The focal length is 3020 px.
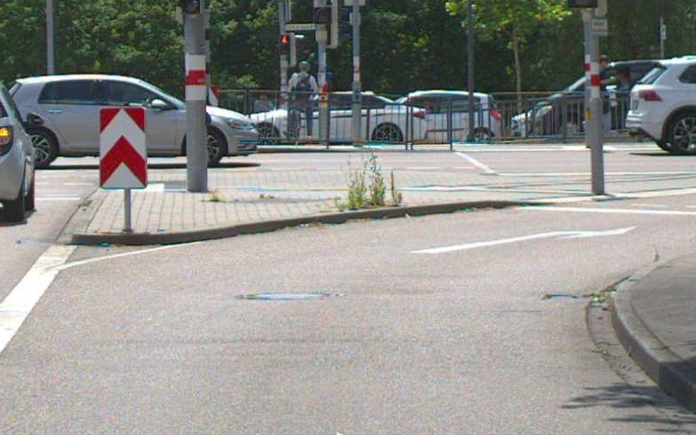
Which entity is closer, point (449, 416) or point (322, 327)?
point (449, 416)

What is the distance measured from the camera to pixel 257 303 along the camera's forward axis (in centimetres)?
2014

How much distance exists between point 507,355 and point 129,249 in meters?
9.63

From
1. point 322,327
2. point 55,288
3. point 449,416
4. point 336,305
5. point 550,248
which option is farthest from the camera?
point 550,248

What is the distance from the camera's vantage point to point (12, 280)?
2242cm

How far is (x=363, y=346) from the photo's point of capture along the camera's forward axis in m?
17.0

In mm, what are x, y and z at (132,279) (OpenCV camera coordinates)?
(-1606, 461, 22520)

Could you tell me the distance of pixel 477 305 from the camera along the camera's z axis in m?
19.9

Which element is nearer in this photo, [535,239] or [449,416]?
[449,416]

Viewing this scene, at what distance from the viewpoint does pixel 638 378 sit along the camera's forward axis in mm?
15477

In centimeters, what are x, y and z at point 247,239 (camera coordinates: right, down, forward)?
(-92, 21, 2738)

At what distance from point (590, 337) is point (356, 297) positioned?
337 centimetres

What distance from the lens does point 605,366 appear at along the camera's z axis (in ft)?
52.5

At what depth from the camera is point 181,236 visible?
1095 inches

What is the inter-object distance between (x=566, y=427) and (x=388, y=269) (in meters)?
10.4

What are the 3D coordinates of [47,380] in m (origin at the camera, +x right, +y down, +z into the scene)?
(-1.49, 0.81, 14.96)

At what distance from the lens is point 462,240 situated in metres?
27.4

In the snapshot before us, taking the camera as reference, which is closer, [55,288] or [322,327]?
[322,327]

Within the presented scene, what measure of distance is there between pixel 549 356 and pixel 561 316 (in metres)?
2.41

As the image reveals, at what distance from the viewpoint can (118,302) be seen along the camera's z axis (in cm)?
2032

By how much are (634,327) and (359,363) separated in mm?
3060

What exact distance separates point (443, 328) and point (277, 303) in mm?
2138

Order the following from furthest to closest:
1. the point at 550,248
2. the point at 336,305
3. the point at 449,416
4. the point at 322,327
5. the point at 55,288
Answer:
the point at 550,248 > the point at 55,288 > the point at 336,305 > the point at 322,327 > the point at 449,416
